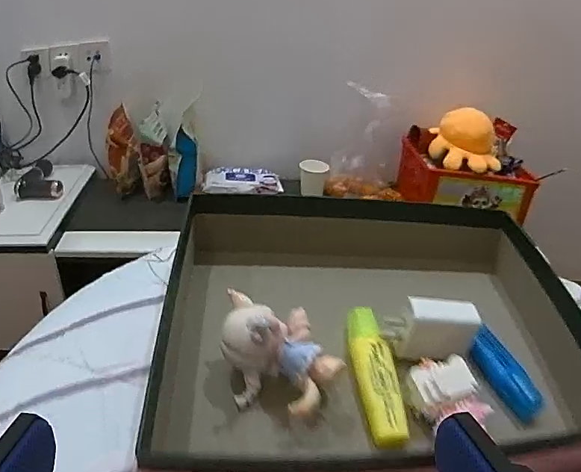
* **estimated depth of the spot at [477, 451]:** 0.088 m
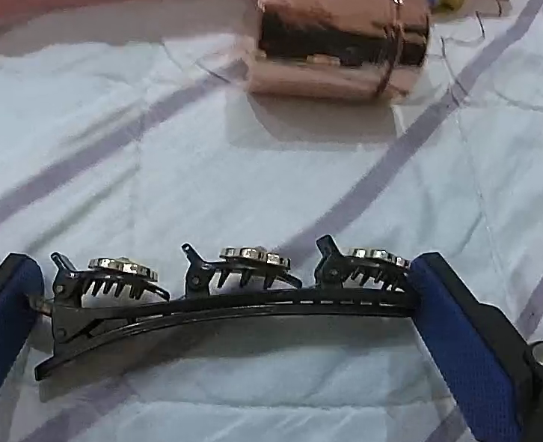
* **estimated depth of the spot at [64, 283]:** 0.099 m
